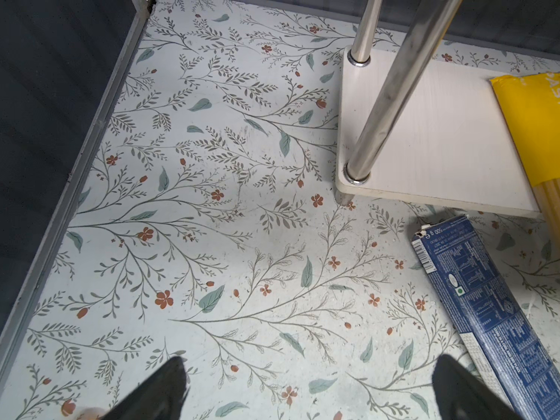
Compared with the jaws, the yellow PASTATIME bag at (550, 136) is off to the right.
Looking down the gripper's axis, the fingertips are behind the yellow PASTATIME bag at (550, 136) by 24 cm.
Seen from the wrist camera, the yellow PASTATIME bag at (550, 136) sits off the gripper axis vertically, at 4 cm up.
